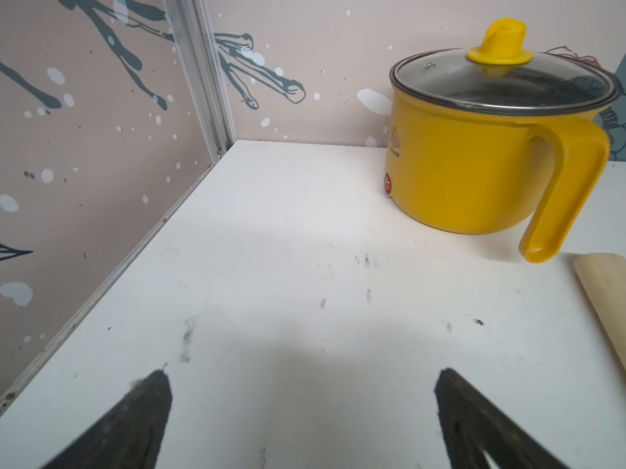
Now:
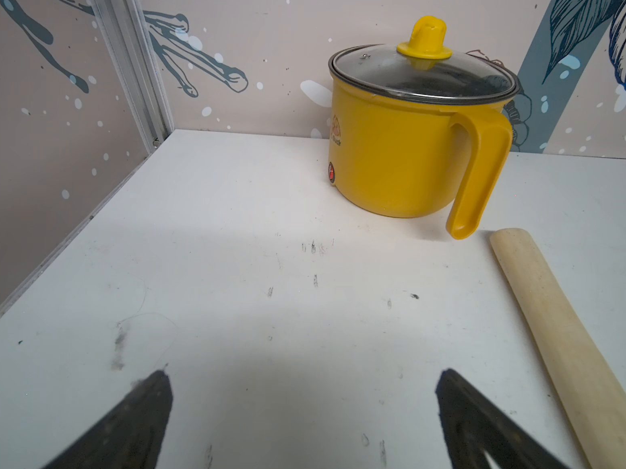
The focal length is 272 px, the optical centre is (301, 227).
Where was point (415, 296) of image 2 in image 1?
[479, 322]
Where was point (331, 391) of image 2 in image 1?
[383, 413]
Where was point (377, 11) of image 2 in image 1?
[443, 14]
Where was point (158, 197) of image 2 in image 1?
[221, 204]
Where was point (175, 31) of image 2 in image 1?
[241, 49]
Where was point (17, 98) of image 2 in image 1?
[113, 118]
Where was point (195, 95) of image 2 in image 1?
[256, 107]
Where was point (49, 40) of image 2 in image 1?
[139, 67]
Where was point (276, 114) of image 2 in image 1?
[332, 123]
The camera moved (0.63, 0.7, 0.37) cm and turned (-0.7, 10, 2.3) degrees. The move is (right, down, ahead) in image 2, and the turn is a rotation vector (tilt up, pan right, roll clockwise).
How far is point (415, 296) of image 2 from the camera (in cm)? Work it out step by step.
Same point in image 1: (479, 322)
Lens distortion: small
With the camera's turn undone = (479, 322) rotated by (0.7, -10, -2.3) degrees = (420, 304)
Shift in y = 304 - 296 = 8 px, too small to triangulate
Estimated depth ~ 22.8 cm
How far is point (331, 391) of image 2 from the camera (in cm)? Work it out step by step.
Same point in image 1: (383, 413)
Lens distortion: small, but non-square pixels can throw off triangulation
Estimated depth ~ 17.7 cm
